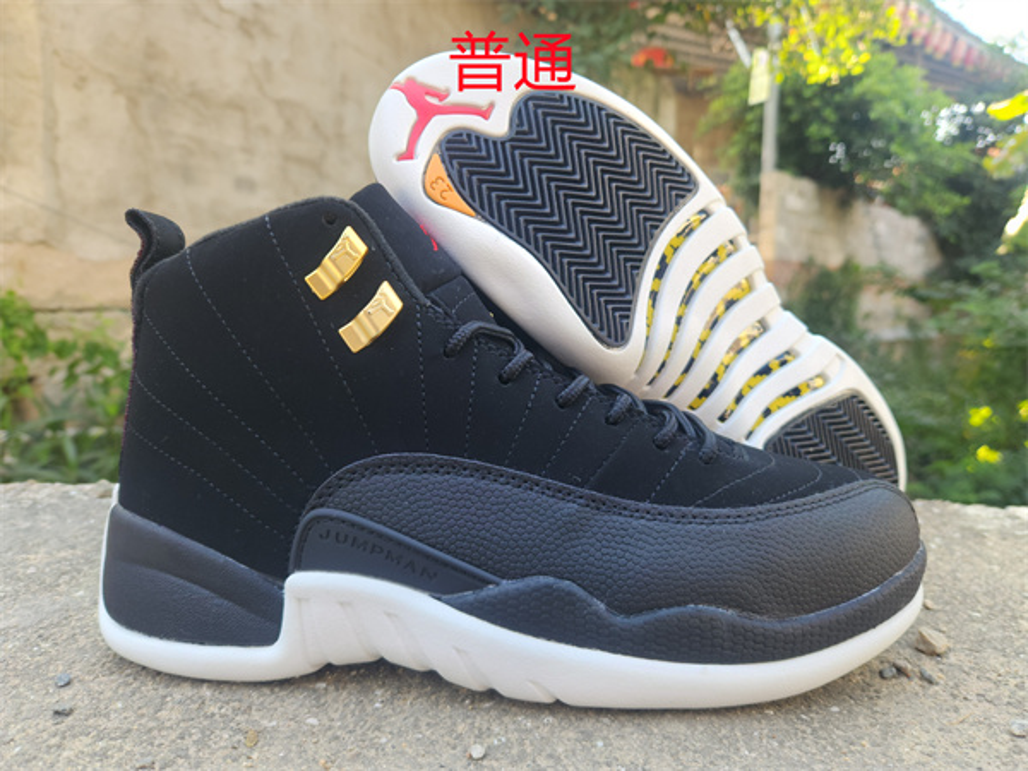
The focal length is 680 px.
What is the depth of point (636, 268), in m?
0.327
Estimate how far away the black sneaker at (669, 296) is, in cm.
38.3
